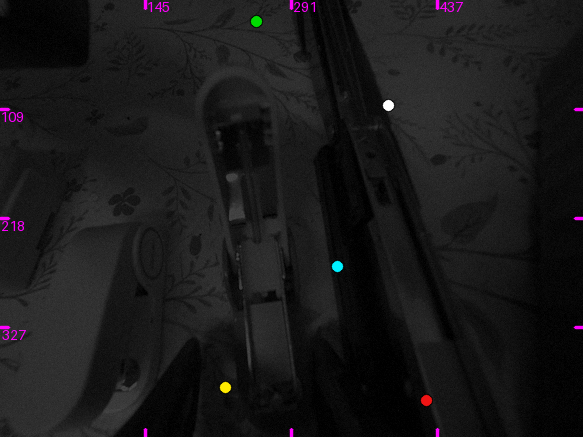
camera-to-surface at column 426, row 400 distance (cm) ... 7.2
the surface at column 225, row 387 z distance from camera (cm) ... 9.4
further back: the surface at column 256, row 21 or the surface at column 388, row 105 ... surface at column 256, row 21
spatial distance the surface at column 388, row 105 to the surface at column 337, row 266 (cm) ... 9.7
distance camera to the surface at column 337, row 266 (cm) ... 10.8
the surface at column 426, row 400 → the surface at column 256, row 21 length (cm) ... 22.0
